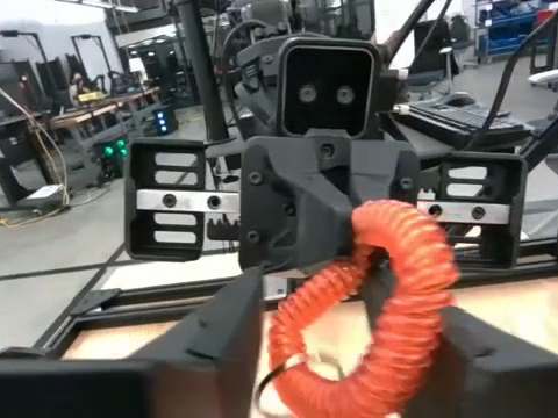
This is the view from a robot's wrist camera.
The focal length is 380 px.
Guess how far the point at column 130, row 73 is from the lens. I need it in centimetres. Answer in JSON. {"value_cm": 505.6}
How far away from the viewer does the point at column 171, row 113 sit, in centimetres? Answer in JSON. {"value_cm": 533.1}
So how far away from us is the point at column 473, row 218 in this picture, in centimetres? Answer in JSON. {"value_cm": 17.4}
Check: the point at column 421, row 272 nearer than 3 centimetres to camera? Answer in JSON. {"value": false}
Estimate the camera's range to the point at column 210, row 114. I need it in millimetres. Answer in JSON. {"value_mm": 941}
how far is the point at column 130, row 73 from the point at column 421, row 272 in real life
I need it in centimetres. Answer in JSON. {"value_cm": 567.7}
